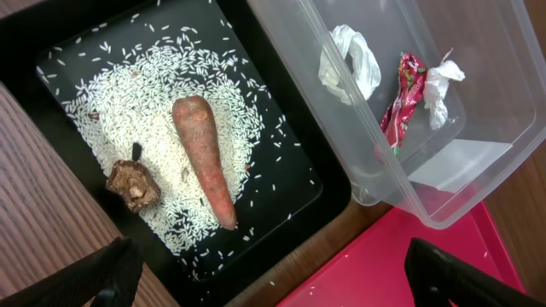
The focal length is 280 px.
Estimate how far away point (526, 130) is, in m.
0.261
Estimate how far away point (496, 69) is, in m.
0.275
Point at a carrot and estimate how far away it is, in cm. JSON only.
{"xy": [192, 112], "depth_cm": 22.6}
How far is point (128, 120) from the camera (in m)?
0.242
